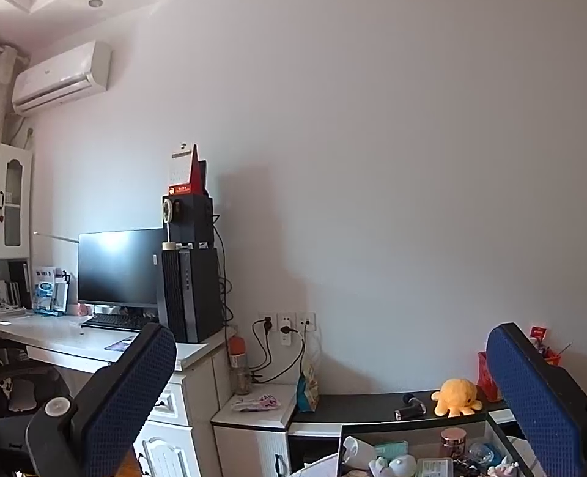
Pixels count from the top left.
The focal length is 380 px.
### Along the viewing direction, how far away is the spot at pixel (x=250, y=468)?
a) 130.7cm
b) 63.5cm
a)

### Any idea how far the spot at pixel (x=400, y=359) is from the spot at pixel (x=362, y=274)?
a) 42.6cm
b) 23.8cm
a)

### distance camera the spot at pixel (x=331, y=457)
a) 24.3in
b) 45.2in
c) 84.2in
a)

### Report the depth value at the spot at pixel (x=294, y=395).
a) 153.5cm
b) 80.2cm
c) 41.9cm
a)

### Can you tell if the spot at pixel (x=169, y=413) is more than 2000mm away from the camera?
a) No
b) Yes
a)

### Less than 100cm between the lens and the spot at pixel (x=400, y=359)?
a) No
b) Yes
a)

